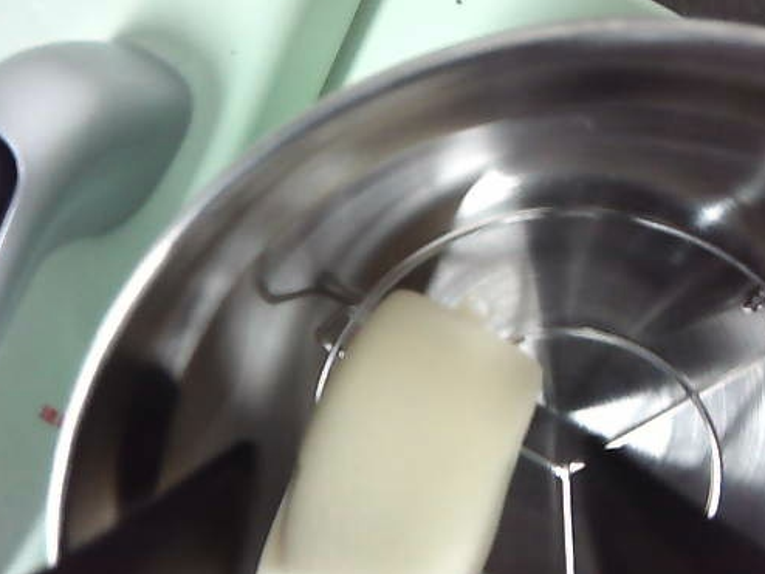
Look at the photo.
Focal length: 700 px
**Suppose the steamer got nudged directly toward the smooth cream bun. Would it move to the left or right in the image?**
left

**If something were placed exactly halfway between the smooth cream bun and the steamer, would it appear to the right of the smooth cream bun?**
yes

